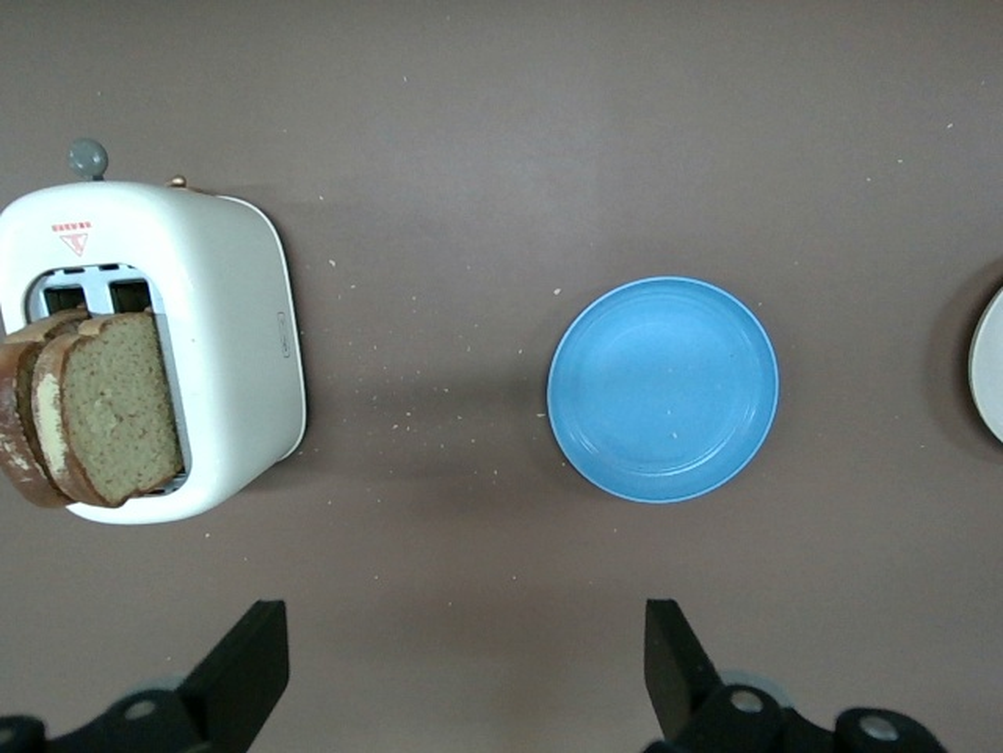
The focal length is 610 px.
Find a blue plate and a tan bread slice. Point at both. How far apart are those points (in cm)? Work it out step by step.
Blue plate: pixel (663, 388), depth ≈ 54.0 cm
Tan bread slice: pixel (102, 392), depth ≈ 34.1 cm
Gap across the image ≈ 36.8 cm
Depth gap = 54.0 − 34.1 = 19.9 cm
Straight-line distance = √(gap across the image² + depth gap²) = √(36.8² + 19.9²) = 41.8 cm
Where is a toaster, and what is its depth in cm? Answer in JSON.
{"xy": [196, 258], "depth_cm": 38.2}
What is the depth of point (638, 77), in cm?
49.5
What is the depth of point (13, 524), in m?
0.578
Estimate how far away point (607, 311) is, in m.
0.522
